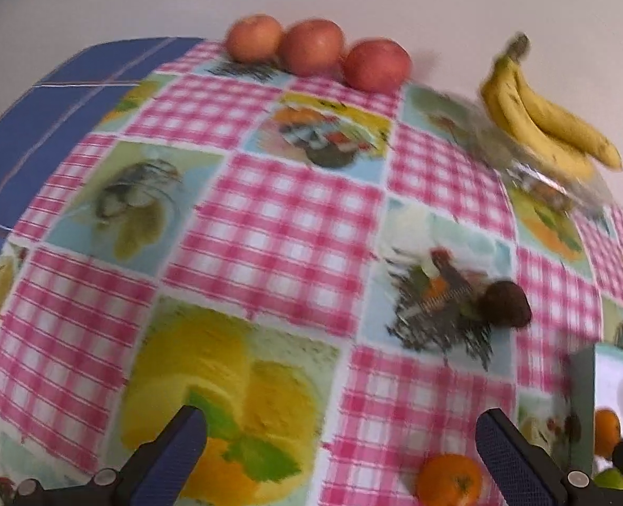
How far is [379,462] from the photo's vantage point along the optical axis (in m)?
0.141

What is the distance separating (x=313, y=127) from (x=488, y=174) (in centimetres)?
17.8

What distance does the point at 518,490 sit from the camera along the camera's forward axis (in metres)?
0.057

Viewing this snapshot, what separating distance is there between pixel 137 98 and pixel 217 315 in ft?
0.881

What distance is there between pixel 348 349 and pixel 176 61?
1.304 ft

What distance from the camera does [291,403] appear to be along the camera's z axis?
15.4cm

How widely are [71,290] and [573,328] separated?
1.272 feet

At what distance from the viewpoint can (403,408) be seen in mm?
160

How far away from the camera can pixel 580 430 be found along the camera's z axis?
0.476ft

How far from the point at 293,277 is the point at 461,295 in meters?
0.116

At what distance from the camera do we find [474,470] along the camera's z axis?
119 millimetres

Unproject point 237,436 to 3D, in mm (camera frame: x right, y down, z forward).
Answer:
(-39, 90, 141)

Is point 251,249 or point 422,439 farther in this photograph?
point 251,249

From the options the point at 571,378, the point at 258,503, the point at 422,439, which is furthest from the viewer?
the point at 571,378

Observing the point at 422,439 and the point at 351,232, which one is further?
the point at 351,232

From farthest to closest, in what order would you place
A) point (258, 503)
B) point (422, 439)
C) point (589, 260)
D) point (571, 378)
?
point (589, 260), point (571, 378), point (422, 439), point (258, 503)

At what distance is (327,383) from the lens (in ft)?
0.534

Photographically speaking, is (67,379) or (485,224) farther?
(485,224)

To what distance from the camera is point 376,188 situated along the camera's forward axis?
0.243 meters

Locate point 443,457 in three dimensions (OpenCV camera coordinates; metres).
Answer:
(0.067, 0.102, 0.130)

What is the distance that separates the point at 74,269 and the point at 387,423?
0.222 meters

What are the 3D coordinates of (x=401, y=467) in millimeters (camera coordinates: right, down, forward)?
(48, 113, 140)

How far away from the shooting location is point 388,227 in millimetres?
225
